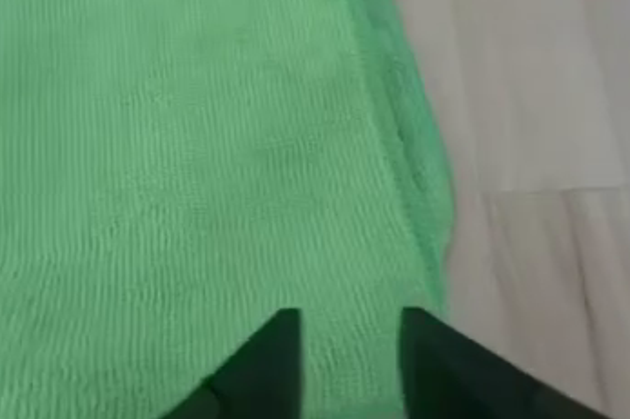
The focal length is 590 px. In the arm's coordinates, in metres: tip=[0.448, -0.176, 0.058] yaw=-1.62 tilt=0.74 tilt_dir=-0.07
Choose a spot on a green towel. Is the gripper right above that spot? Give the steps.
Green towel: pixel (195, 184)
Spot straight below the gripper: (331, 383)
Gap right in the picture: about -0.042 m
Gap up in the picture: about 0.061 m
Picture right, in the arm's axes = (cos(yaw), sin(yaw)) = (cos(-1.62), sin(-1.62)) = (-0.049, -0.999)
Picture up, in the arm's axes = (-sin(yaw), cos(yaw)) = (0.999, -0.049)
Move = gap right * picture right + gap up * picture up = -0.042 * (-0.049, -0.999) + 0.061 * (0.999, -0.049) = (0.063, 0.039) m
New position = tip + move = (0.448, -0.176) + (0.063, 0.039) = (0.511, -0.137) m
Length of the move = sqrt(0.063^2 + 0.039^2) = 0.074 m
Lined up (within 0.02 m)? 0.074 >= 0.02, so no
